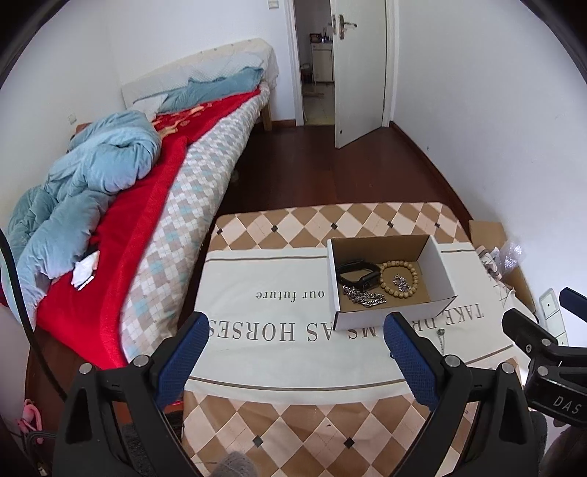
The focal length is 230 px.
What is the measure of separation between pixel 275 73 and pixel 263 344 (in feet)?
6.82

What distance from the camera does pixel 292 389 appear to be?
0.27m

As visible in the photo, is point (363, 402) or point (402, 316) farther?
point (363, 402)

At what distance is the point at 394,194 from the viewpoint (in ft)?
3.95

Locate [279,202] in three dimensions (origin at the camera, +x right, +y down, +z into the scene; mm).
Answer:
(-87, -255, 1220)

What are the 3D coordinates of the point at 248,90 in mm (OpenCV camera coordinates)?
(-333, -1120, 1283)

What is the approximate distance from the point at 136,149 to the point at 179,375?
27.33 inches

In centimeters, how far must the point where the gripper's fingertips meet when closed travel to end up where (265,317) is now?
22.5

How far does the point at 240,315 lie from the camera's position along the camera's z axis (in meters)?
0.34

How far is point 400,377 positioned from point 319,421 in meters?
0.13

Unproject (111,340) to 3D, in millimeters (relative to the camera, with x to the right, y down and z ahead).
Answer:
(-323, 161, 273)

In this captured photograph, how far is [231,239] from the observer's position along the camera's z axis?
450 millimetres

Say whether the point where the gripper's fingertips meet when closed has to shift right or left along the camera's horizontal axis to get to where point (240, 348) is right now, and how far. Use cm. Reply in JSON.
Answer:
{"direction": "left", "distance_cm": 8.2}

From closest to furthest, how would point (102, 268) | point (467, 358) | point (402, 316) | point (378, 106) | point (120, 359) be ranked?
1. point (402, 316)
2. point (467, 358)
3. point (120, 359)
4. point (102, 268)
5. point (378, 106)

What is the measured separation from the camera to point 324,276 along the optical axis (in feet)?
1.24

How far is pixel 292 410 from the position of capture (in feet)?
0.80

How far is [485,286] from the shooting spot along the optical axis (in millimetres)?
324

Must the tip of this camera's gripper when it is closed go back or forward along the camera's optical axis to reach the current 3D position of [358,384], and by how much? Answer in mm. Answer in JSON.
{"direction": "forward", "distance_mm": 130}

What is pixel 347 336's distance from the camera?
309 mm

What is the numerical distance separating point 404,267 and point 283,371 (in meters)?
0.27

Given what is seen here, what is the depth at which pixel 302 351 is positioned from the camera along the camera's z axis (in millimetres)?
300

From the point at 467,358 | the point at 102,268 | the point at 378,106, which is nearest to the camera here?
the point at 467,358

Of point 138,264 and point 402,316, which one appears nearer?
point 402,316

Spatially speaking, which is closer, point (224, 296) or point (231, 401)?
point (231, 401)

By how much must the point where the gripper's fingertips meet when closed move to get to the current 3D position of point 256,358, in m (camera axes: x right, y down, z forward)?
(-0.055, 0.124, 0.166)

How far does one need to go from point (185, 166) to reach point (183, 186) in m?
0.11

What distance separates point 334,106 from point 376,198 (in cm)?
193.8
